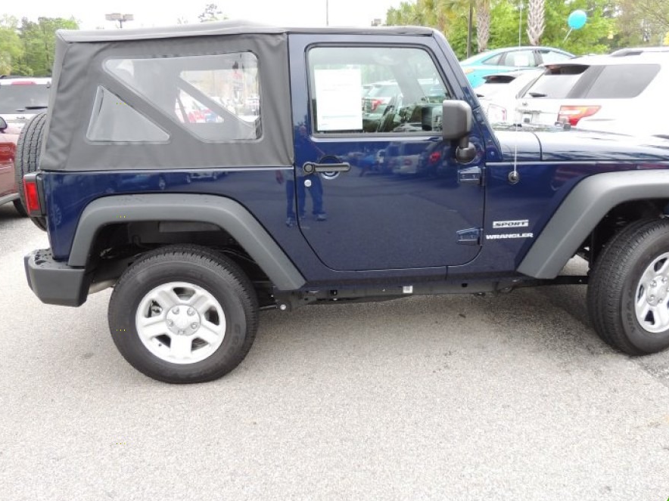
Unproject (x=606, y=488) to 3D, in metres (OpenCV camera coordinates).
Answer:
(1.12, 0.98, 2.38)

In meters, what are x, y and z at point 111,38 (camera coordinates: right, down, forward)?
(-1.13, -1.08, 2.97)

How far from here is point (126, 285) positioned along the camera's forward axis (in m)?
3.15

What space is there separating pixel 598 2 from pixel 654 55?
32155 millimetres

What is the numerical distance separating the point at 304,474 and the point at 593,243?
2.33 meters

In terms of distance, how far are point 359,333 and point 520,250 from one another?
1239mm

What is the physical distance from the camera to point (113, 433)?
2903 mm

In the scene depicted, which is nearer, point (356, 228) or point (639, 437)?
point (639, 437)

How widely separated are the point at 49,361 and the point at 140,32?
82.2 inches

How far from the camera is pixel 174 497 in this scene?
2440 mm

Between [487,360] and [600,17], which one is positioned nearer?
[487,360]

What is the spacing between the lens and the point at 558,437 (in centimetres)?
273

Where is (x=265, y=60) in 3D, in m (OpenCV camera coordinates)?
(-0.36, -0.98, 2.99)

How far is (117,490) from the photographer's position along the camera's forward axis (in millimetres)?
2497

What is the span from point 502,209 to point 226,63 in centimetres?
170

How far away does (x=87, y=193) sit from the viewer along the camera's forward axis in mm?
3034

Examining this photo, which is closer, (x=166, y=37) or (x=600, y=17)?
(x=166, y=37)

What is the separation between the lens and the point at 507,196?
3.24m

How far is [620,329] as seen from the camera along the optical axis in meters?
3.34

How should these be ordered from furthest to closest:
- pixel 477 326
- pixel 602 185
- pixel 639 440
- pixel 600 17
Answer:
pixel 600 17 → pixel 477 326 → pixel 602 185 → pixel 639 440

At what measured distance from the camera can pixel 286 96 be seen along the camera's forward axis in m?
3.02

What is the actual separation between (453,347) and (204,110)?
6.83ft

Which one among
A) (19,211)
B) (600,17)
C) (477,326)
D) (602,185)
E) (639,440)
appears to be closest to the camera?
(639,440)
